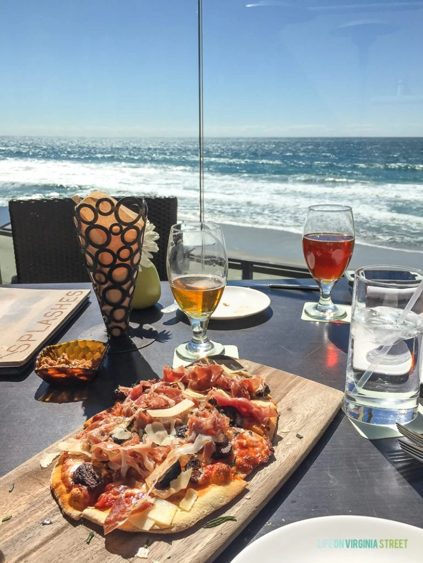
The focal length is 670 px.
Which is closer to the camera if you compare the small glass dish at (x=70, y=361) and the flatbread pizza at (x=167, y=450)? the flatbread pizza
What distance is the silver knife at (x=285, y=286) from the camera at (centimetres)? 114.3 centimetres
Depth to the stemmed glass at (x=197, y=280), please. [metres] 0.855 metres
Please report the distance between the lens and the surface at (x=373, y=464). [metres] 0.644 metres
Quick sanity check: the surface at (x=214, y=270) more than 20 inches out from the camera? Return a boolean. true
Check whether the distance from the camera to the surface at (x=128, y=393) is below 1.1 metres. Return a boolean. true
